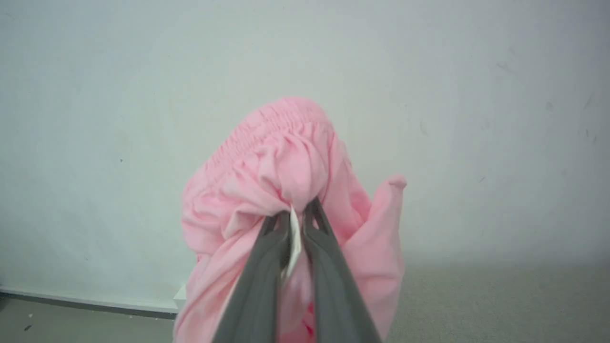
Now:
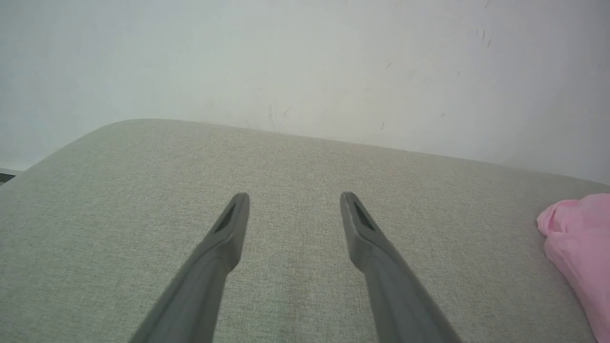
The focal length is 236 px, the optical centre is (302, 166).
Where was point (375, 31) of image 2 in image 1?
[486, 147]
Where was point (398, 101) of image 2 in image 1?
[519, 208]
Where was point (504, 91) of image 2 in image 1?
out of view
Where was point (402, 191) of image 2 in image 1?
out of view
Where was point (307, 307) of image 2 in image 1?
out of view
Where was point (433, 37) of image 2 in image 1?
[558, 143]
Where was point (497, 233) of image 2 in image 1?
out of view
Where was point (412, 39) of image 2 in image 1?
[532, 148]
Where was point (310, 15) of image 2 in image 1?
[410, 142]
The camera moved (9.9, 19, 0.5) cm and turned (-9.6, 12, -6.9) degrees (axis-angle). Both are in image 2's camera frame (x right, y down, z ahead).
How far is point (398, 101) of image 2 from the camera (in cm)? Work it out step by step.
In image 1: (519, 208)
Lens distortion: too large to triangulate
Depth ≈ 52.2 cm
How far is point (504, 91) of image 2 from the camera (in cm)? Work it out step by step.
In image 1: out of view, so can't triangulate
Depth ≈ 48.9 cm
